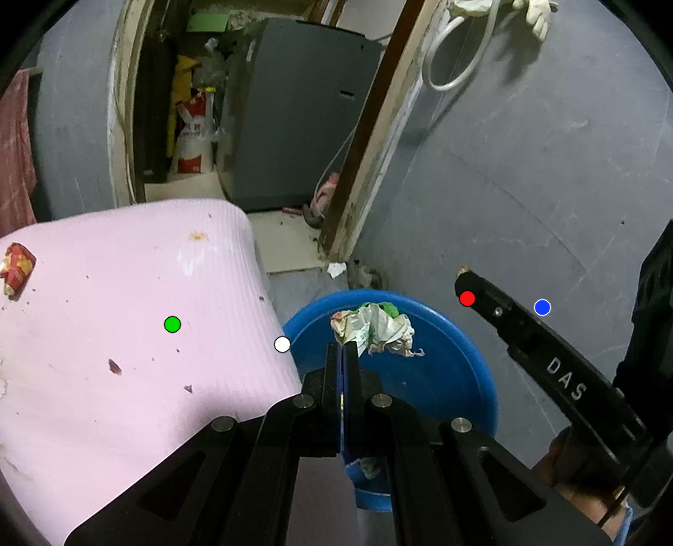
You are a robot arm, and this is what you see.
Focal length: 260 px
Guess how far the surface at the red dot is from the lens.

14.1 cm

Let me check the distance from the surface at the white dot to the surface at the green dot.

7.1 cm

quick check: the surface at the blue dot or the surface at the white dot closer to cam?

the surface at the white dot

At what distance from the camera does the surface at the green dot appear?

13.1 cm

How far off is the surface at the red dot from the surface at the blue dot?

50.2 cm

